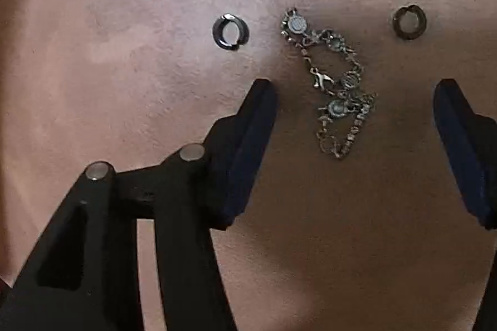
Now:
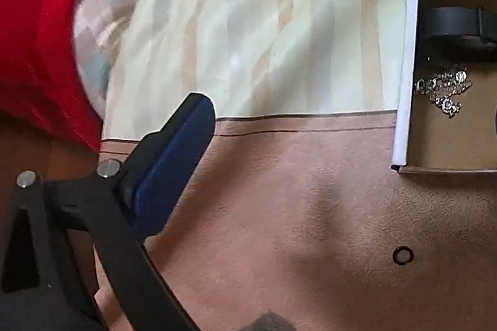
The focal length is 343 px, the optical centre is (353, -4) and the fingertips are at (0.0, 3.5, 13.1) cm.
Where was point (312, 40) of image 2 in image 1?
out of view
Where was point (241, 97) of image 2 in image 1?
out of view
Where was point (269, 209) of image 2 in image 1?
[64, 2]
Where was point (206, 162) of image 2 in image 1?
out of view
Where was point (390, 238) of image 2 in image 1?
[206, 5]
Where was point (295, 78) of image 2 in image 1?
out of view
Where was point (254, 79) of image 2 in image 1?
out of view
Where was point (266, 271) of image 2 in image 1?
[80, 99]
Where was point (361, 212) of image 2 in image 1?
out of view
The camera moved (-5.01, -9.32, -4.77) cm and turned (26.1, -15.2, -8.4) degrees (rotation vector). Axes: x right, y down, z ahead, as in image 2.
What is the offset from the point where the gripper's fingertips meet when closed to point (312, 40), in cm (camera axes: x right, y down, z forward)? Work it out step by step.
Match in image 1: out of view, so can't triangulate
Depth by eye ≈ 23.2 cm
Right of the camera = (x − centre x) × depth / focal length = (312 − 353) × 23.2 / 343 = -2.8 cm
Down from the camera = (y − centre y) × depth / focal length = (40 − (-4)) × 23.2 / 343 = 3.0 cm
Offset = (right, down, depth) − fingertips = (-2.8, 3.0, 23.2) − (0.0, 3.5, 13.1) = (-2.8, -0.5, 10.1) cm
Between the fingers? no
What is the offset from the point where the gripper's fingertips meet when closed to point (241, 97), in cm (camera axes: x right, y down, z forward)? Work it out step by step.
Match in image 1: out of view, so can't triangulate
Depth by eye ≈ 20.6 cm
Right of the camera ≈ -7.2 cm
Down from the camera ≈ 6.5 cm
Offset = (right, down, depth) − fingertips = (-7.2, 6.5, 20.6) − (0.0, 3.5, 13.1) = (-7.2, 3.0, 7.5) cm
Between the fingers? no
